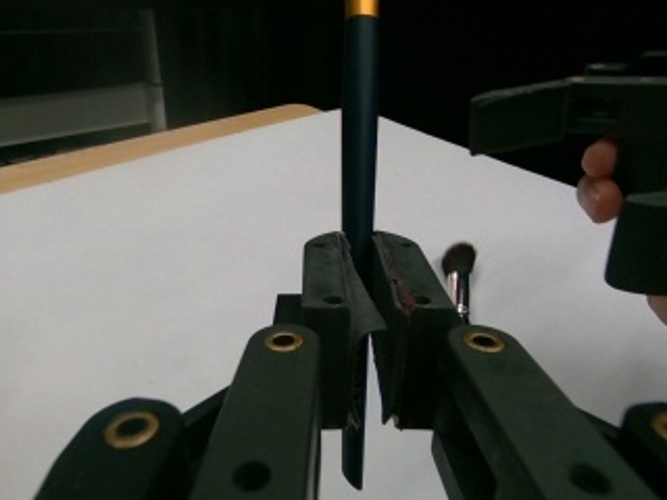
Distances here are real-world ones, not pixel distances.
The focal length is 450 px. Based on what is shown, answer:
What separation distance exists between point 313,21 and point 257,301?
52.30 inches

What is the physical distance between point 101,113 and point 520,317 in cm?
169.4

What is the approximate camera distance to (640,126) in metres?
0.170

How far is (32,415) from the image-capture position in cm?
19.5

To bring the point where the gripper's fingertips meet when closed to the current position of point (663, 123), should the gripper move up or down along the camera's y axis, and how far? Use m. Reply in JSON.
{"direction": "up", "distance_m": 0.053}

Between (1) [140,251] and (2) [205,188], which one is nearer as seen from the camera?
(1) [140,251]

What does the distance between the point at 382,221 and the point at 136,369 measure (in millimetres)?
222

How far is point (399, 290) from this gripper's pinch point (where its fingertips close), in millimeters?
40

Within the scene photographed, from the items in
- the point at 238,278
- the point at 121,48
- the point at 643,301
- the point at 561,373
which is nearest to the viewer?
the point at 561,373

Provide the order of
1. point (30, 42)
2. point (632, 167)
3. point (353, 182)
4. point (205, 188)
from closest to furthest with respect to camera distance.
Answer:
point (353, 182), point (632, 167), point (205, 188), point (30, 42)

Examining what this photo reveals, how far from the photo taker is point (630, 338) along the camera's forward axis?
290 mm

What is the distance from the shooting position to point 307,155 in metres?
0.472

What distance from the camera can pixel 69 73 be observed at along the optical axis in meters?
1.456

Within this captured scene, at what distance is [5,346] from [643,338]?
0.370 metres

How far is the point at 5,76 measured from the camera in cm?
132.4

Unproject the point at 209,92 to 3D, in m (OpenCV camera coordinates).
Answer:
(-0.619, -0.783, 2.221)

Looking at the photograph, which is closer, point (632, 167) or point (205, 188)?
point (632, 167)

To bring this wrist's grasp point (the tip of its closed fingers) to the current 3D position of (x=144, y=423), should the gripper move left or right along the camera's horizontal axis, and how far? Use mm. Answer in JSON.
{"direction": "left", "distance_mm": 28}

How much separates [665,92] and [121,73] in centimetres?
175.8

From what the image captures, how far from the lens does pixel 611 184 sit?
7.16 inches

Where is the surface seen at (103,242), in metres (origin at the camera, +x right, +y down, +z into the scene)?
(-0.161, -0.005, 0.308)

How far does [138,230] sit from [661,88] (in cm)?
30.6

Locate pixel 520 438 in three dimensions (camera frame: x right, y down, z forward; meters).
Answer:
(0.019, 0.019, 0.047)

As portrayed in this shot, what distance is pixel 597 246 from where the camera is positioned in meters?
0.381

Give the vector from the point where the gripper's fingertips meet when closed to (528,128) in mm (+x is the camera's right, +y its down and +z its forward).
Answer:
(74, -57, 73)

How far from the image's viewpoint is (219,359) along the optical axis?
0.772ft

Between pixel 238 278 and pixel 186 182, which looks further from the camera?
pixel 186 182
